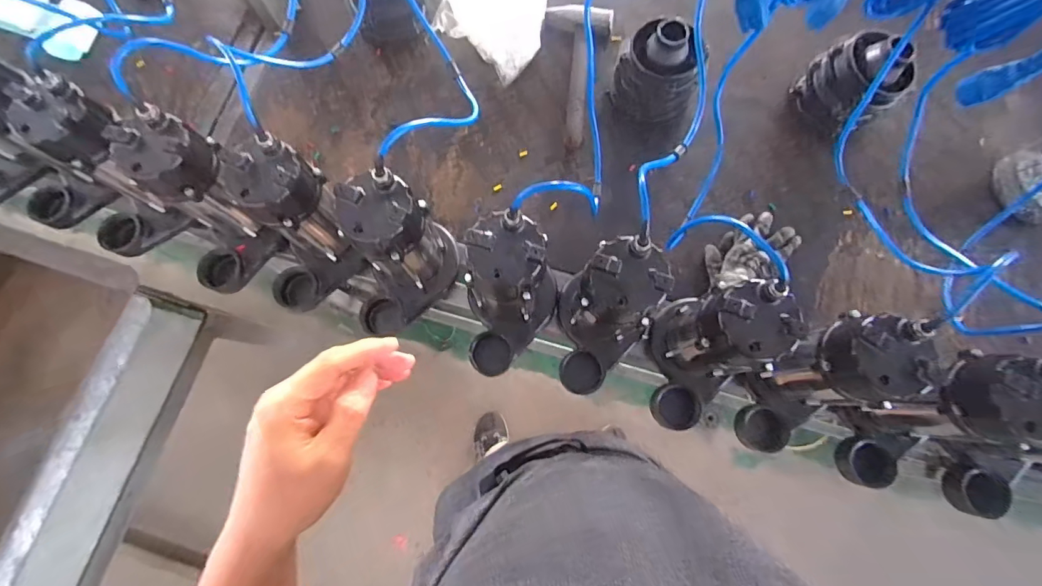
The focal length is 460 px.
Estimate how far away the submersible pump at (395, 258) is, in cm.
63.3
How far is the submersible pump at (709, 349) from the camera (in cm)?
59.1
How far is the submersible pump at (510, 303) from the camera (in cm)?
62.2
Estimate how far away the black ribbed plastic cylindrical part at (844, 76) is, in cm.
76.3
